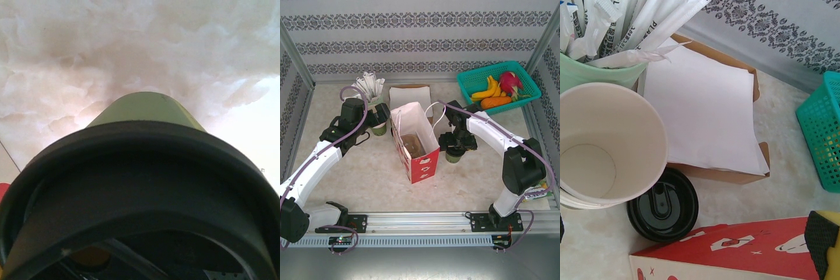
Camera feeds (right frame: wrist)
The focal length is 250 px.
(1) Estimate how far the bag at (769, 248) sits to the left or right of the gripper tips.
Solution: Right by 59 mm.
(2) Tell the distance of the fingers tips to the loose black lid at (663, 204).
Solution: 230 mm.
(3) distance camera the bag at (769, 248)
Solution: 173 mm.
(4) In the picture from the camera on the wrist, what's the up/down difference between the bag at (769, 248) and the gripper's direction line?
Solution: Down by 78 mm.
